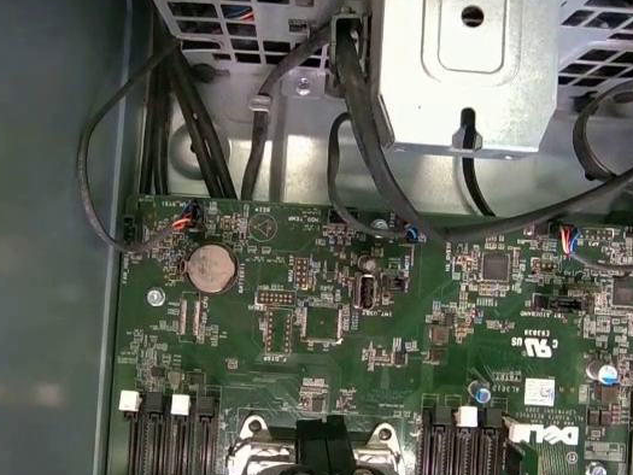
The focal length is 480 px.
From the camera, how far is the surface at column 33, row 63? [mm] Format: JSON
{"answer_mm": 133}
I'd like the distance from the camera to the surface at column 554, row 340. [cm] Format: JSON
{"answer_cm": 21.1}
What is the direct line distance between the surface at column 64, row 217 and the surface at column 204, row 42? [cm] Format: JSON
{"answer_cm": 9.2}
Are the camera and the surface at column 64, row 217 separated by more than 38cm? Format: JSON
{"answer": false}
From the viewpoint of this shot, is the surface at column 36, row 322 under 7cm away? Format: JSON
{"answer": false}
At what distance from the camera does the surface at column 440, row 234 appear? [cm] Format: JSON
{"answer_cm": 19.1}
